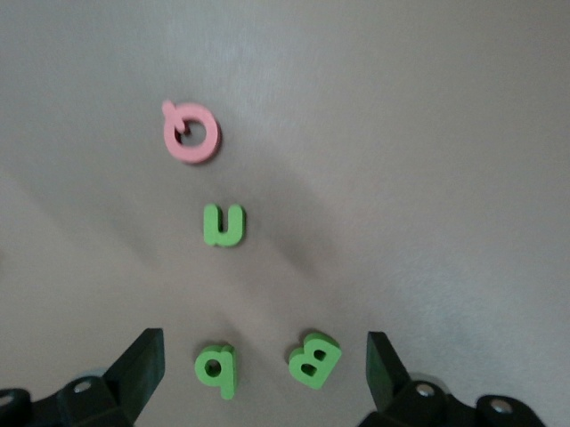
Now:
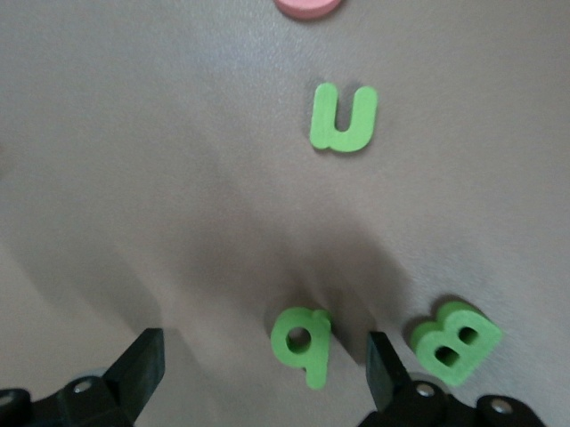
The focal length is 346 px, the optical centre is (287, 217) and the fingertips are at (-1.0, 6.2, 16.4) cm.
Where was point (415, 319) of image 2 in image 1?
[290, 346]
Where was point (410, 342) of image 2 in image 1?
[288, 362]
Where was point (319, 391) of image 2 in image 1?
[232, 401]
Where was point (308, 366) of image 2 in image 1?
[221, 384]
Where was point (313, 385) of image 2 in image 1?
[225, 397]
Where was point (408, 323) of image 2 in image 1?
[286, 349]
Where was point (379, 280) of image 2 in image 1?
[263, 322]
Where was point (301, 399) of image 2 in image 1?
[219, 408]
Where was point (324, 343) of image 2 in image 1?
[230, 368]
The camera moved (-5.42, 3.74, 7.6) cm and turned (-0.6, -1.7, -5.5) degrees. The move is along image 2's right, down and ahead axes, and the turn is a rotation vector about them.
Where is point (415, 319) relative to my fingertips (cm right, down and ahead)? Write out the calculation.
Same point in image 1: (290, 346)
Lens distortion: small
Corrected for the turn = (290, 346) rotated by (0.6, 1.7, 5.5) degrees = (288, 342)
Parallax in x = 288 − 415 = -127 px
Pixels from centre = 288 − 287 = 1 px
Depth = (focal length × move right − pixels from centre × move ahead) ÷ parallax = (346 × (-5.42) − 1 × 7.6) ÷ (-127) = (-1875.32 − 7.6) ÷ (-127) = -1882.92 ÷ (-127) = 14.8 cm
Right of the camera = (x − centre x) × depth ÷ focal length = (415 − 287) × 14.8 ÷ 346 = 5.5 cm
Down from the camera = (y − centre y) × depth ÷ focal length = (319 − 217) × 14.8 ÷ 346 = 4.4 cm
From the fingertips = (right, down, depth) − fingertips = (5.5, 4.4, 14.8) − (-1.0, 6.2, 16.4) = (6.5, -1.8, -1.6) cm
Between the fingers? no
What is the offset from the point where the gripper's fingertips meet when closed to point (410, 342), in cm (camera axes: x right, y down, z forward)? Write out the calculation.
Same point in image 1: (288, 362)
Lens distortion: small
Corrected for the turn = (288, 362) rotated by (0.6, 1.7, 5.5) degrees = (285, 358)
Parallax in x = 285 − 410 = -125 px
Pixels from centre = 285 − 287 = -2 px
Depth = (focal length × move right − pixels from centre × move ahead) ÷ parallax = (346 × (-5.42) − (-2) × 7.6) ÷ (-125) = (-1875.32 − (-15.2)) ÷ (-125) = -1860.12 ÷ (-125) = 14.9 cm
Right of the camera = (x − centre x) × depth ÷ focal length = (410 − 287) × 14.9 ÷ 346 = 5.3 cm
Down from the camera = (y − centre y) × depth ÷ focal length = (342 − 217) × 14.9 ÷ 346 = 5.4 cm
From the fingertips = (right, down, depth) − fingertips = (5.3, 5.4, 14.9) − (-1.0, 6.2, 16.4) = (6.3, -0.8, -1.5) cm
Between the fingers? no
